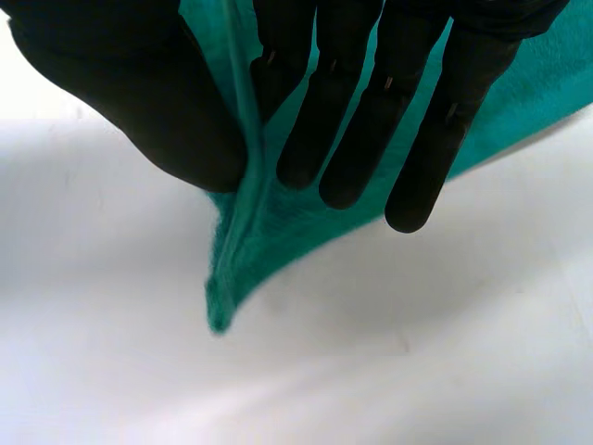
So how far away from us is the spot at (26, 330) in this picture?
7.7 in.

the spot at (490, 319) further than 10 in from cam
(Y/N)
N.

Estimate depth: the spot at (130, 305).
7.8 in.

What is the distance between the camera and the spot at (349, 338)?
7.8 in.

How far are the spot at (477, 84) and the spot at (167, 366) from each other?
7.6 in.

